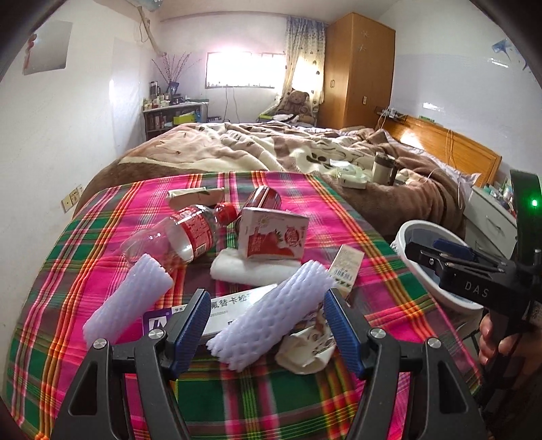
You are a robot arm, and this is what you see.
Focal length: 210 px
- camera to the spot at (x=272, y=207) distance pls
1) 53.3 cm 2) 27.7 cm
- 2
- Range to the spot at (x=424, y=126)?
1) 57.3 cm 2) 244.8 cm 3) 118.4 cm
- 3
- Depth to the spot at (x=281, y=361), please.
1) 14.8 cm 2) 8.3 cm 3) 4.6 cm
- 1
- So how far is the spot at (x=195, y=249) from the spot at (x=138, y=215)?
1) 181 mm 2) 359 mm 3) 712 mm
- 1
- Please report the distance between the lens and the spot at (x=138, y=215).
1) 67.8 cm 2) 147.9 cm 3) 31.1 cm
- 3
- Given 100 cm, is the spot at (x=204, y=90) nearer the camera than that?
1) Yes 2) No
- 2
